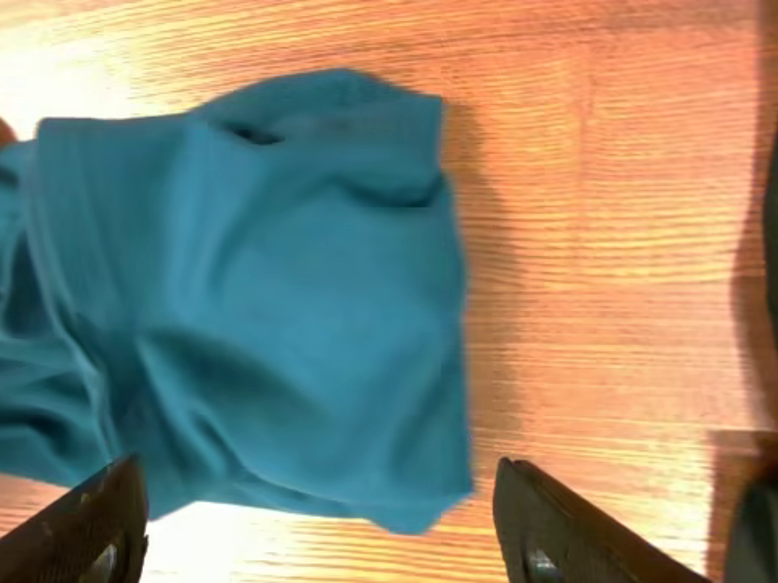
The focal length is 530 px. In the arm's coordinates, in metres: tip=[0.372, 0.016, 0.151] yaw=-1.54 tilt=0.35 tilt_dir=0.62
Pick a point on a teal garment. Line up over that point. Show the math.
Teal garment: pixel (159, 289)
Going straight down, the gripper lands at: (392, 337)
Error right in the picture ≈ -0.105 m
Error up in the picture ≈ 0.015 m
Picture right, in the arm's axes = (cos(yaw), sin(yaw)) = (cos(-1.54), sin(-1.54)) = (0.031, -1.000)
Picture up, in the arm's axes = (-sin(yaw), cos(yaw)) = (1.000, 0.031)
Move = error right · picture right + error up · picture up = -0.105 · (0.031, -1.000) + 0.015 · (1.000, 0.031) = (0.012, 0.105) m
New position = tip + move = (0.372, 0.016) + (0.012, 0.105) = (0.384, 0.121) m
Distance to move = √(0.012² + 0.105²) = 0.106 m
Lined up before the move (within 0.02 m)? 0.106 ≥ 0.02, so no
